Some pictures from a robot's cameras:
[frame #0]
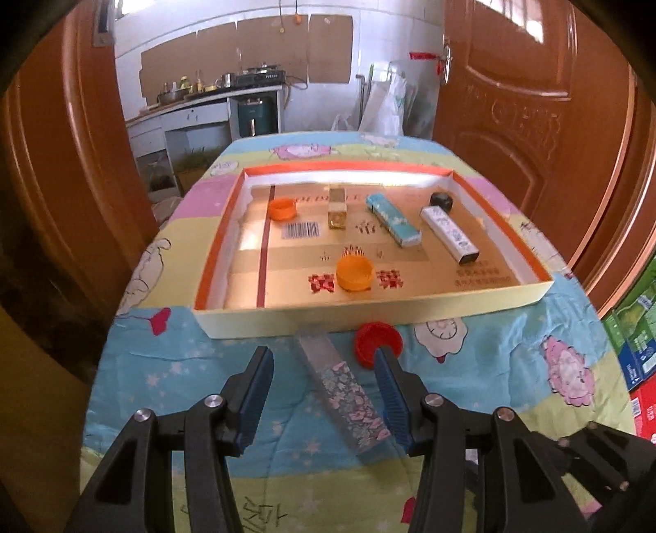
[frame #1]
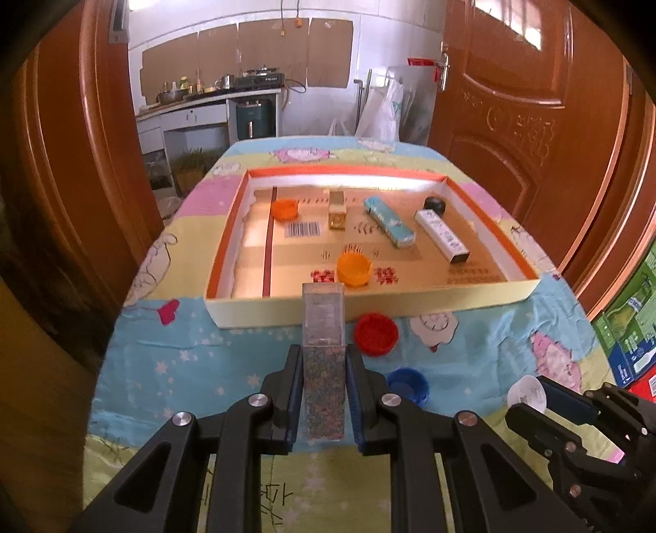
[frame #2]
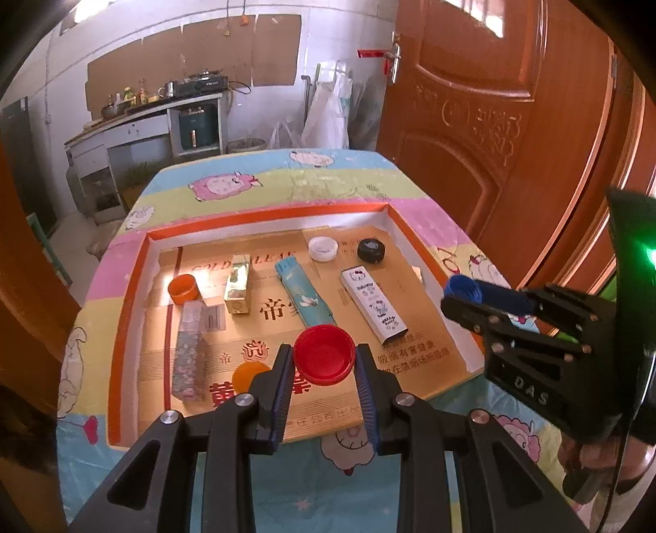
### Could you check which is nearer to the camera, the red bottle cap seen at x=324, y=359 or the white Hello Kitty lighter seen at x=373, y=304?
the red bottle cap

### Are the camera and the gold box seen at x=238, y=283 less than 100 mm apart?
no

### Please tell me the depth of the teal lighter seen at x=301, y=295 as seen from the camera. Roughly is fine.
212 mm

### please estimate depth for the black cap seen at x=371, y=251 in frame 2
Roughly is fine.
261 mm

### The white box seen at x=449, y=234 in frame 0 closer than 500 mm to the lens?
yes

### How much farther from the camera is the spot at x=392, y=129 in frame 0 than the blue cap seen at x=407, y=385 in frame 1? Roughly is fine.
1059 mm

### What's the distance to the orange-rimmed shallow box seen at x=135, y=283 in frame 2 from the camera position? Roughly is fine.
194 mm

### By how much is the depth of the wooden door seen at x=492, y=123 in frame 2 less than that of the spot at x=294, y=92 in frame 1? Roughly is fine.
1106 mm

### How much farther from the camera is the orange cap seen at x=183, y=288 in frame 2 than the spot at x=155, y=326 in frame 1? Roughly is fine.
45 mm

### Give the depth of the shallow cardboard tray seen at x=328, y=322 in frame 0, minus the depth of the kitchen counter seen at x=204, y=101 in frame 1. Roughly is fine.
-975 mm

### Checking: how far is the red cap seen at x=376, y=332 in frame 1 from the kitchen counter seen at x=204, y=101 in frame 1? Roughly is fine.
1733 mm

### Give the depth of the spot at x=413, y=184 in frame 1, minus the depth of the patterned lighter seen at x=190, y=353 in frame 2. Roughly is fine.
179 mm

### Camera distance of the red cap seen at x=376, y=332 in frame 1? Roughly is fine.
173 mm

